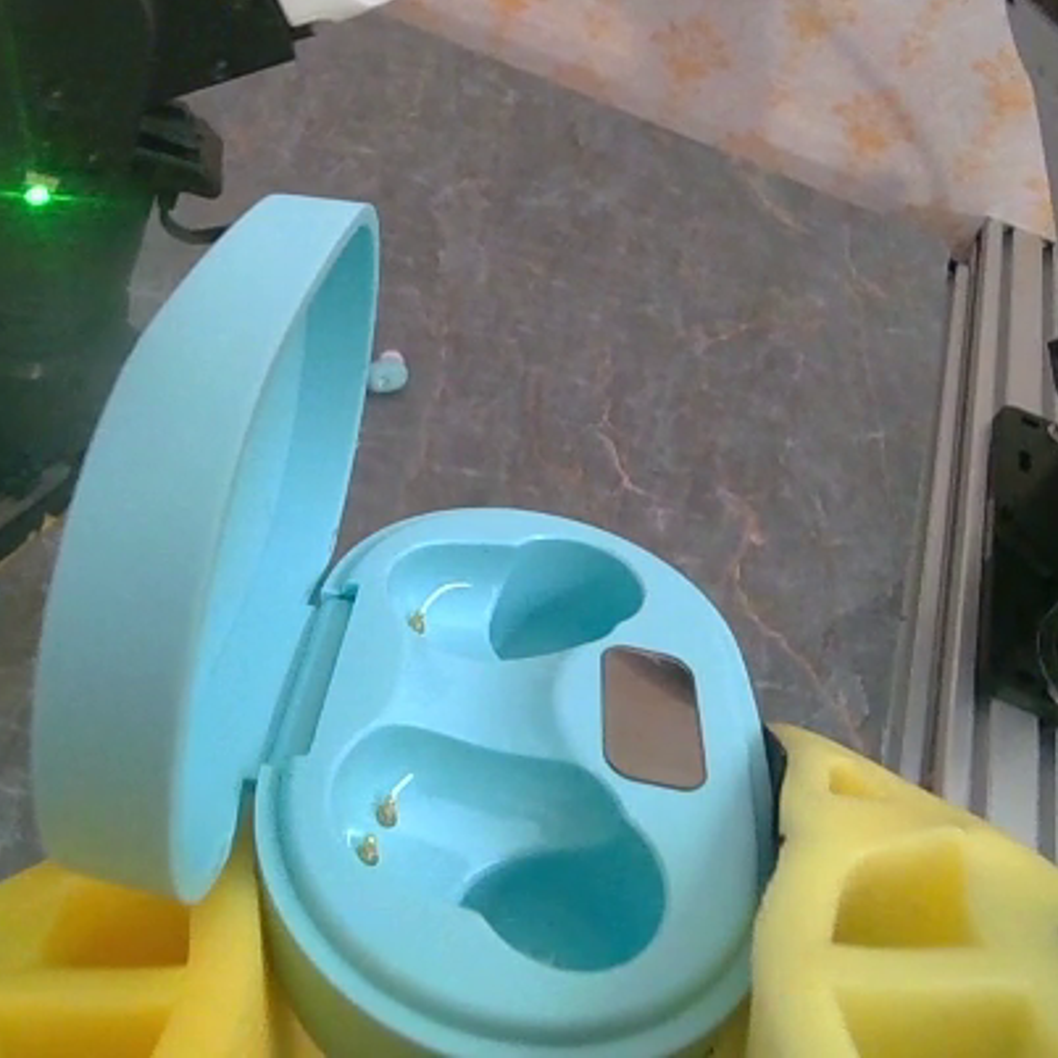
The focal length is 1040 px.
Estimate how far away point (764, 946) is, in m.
0.061
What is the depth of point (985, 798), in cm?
42.2
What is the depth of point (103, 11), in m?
0.203
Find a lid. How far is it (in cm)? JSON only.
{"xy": [203, 519], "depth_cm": 5.2}
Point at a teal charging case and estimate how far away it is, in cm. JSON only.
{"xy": [485, 730], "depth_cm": 8.3}
